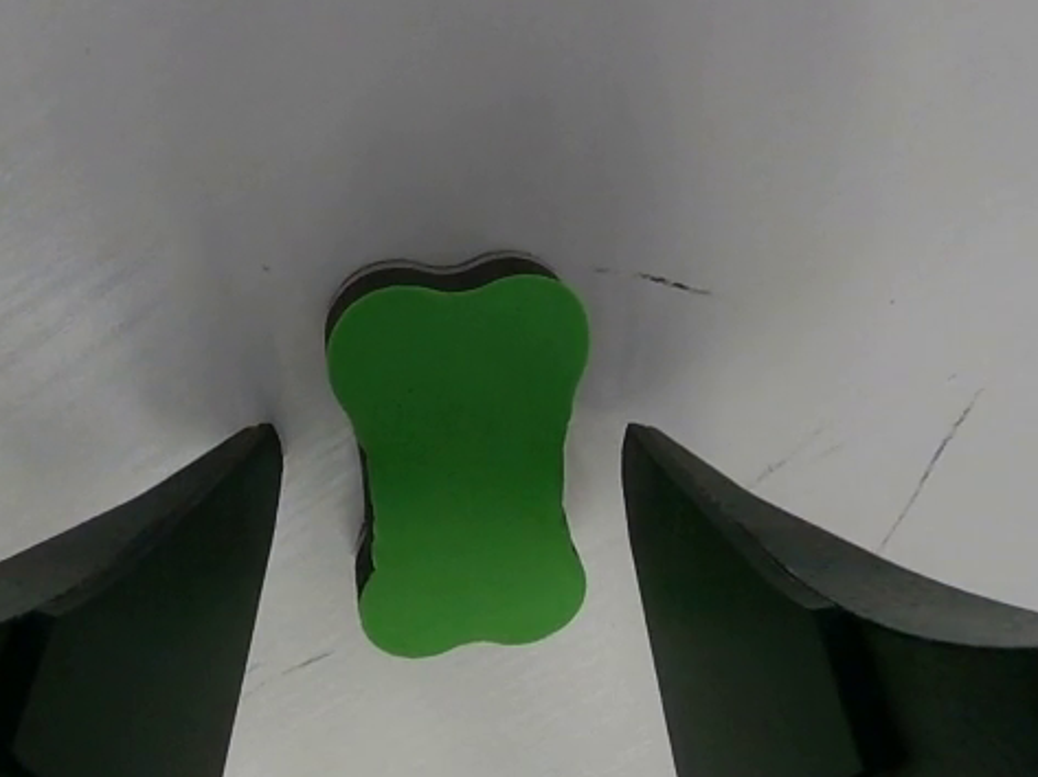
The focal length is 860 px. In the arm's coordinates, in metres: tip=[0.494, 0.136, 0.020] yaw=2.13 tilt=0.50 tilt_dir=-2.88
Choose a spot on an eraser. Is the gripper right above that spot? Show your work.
Eraser: at (464, 451)
Spot straight below the gripper: (447, 444)
Gap right in the image ≈ 0.002 m
Gap up in the image ≈ 0.003 m
Image right, in the arm's axes = (cos(yaw), sin(yaw)) = (cos(2.13), sin(2.13)) = (-0.531, 0.848)
Image up, in the arm's axes = (-sin(yaw), cos(yaw)) = (-0.848, -0.531)
Move = gap right · image right + gap up · image up = 0.002 · (-0.531, 0.848) + 0.003 · (-0.848, -0.531) = (-0.004, 0.000) m
Target = tip + move = (0.494, 0.136) + (-0.004, 0.000) = (0.490, 0.136) m
Length of the move = √((-0.004)² + 0.000²) = 0.004 m
Lined up (within 0.02 m)? 0.004 < 0.02, so yes
